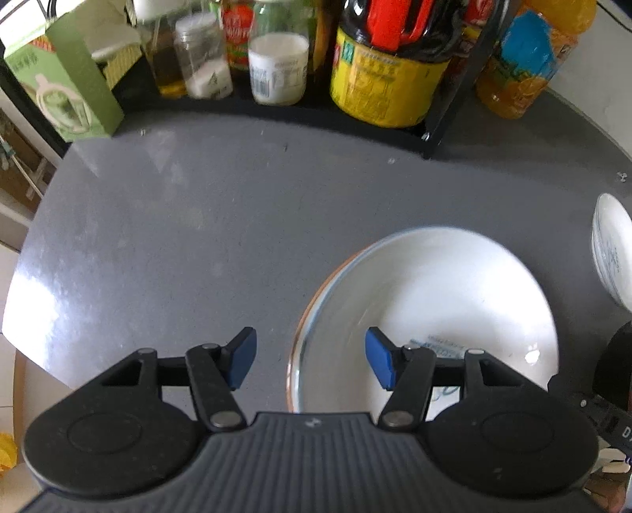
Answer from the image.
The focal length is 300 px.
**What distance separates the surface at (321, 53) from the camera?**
~0.225 meters

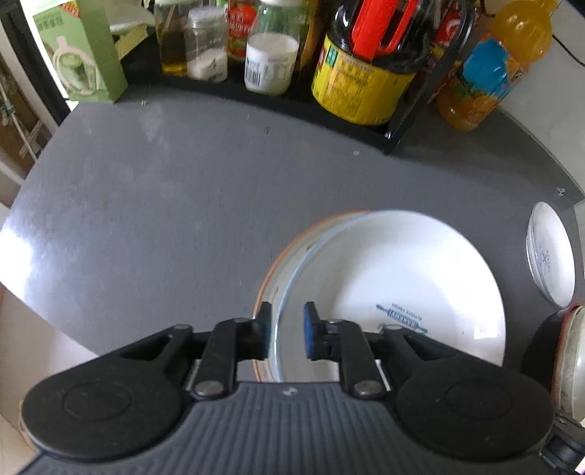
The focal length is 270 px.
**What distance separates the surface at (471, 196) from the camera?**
~0.300 meters

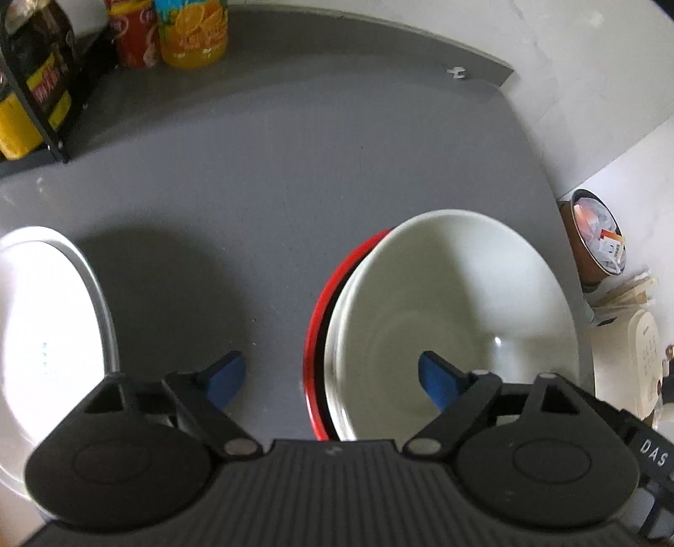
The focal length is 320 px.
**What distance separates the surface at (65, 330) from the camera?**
~0.153 meters

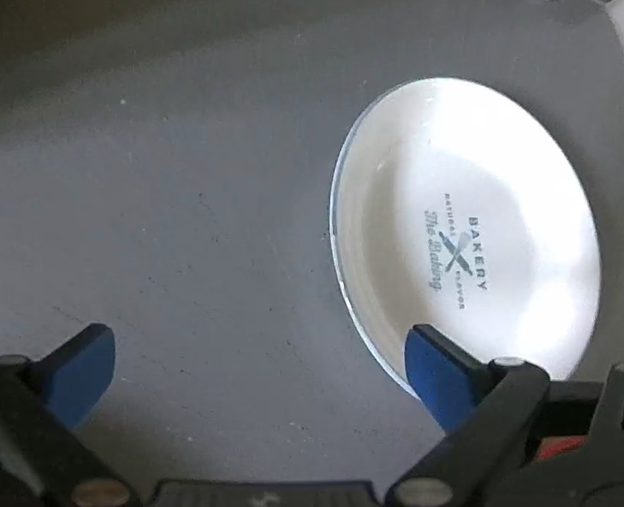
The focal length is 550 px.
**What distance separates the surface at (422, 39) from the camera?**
~0.319 meters

